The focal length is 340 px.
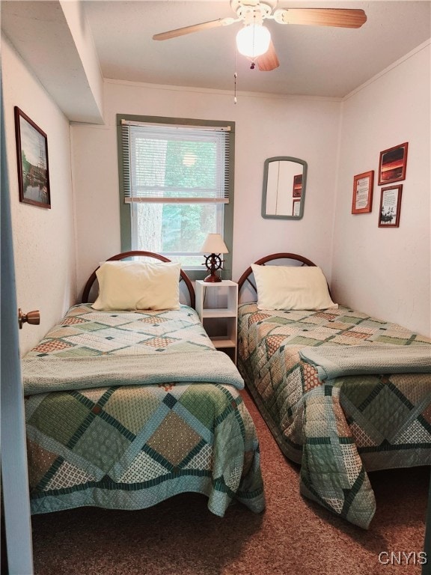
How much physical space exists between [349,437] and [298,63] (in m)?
2.52

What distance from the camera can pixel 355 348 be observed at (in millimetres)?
1901

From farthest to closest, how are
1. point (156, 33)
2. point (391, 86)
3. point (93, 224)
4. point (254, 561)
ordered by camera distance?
point (93, 224) → point (391, 86) → point (156, 33) → point (254, 561)

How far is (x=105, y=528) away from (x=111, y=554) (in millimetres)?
135

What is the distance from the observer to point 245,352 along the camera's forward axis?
9.05ft

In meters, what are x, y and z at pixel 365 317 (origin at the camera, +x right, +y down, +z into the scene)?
(1.18, 0.24, 2.69)

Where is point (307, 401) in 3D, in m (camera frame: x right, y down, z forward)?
(0.45, 0.56, 1.67)

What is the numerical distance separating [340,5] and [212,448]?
2386 millimetres

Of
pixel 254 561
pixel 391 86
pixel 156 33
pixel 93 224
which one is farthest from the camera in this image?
pixel 93 224

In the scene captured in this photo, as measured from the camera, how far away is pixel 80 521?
1.48 meters

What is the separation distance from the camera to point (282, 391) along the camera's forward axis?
1.98m

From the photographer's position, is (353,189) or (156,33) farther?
(353,189)

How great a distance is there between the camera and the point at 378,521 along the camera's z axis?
4.96ft

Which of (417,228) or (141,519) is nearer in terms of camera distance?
(141,519)

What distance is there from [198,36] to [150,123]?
3.03 ft

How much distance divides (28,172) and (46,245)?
46 cm

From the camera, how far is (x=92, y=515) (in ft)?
4.98

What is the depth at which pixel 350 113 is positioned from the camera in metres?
3.11

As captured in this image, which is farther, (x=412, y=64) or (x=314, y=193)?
(x=314, y=193)

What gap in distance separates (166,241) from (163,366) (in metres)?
1.86

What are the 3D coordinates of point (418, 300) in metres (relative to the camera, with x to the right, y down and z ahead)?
(1.38, 0.09, 2.32)

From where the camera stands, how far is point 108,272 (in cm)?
274

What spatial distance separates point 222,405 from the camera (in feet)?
4.54
